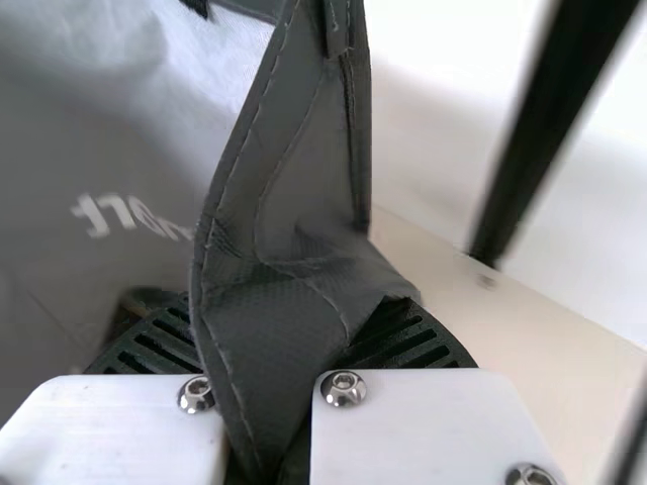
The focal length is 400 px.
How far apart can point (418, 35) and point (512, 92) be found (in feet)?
0.245

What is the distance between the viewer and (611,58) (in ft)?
0.680

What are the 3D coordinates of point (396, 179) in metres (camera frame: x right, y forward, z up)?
(0.077, 0.421, 0.066)

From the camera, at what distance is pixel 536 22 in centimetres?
21.9

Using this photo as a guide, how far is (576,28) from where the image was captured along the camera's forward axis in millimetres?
206

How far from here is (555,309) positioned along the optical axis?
39.8 centimetres

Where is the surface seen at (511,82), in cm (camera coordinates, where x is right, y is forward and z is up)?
(12.1, 25.5, 10.3)

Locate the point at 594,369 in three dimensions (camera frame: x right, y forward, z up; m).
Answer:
(0.252, 0.366, -0.119)

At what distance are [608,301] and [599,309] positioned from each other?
0.061ft

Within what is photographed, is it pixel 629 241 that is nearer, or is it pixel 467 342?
pixel 629 241

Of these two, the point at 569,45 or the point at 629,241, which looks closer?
the point at 569,45

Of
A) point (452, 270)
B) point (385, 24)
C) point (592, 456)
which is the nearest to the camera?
point (385, 24)

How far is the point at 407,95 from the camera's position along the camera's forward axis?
12.63 inches

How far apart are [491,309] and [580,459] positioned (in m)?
0.144

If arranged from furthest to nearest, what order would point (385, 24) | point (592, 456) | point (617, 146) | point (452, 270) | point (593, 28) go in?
point (452, 270), point (592, 456), point (385, 24), point (617, 146), point (593, 28)

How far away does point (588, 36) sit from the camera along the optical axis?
206 millimetres

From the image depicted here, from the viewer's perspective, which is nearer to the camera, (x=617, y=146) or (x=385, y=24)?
(x=617, y=146)

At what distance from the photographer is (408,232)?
46.5 cm

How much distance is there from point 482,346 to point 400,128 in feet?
0.738

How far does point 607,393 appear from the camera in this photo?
355 millimetres

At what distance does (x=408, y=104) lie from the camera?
328mm

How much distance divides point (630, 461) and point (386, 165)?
33.5 centimetres

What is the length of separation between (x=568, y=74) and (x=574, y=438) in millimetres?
301
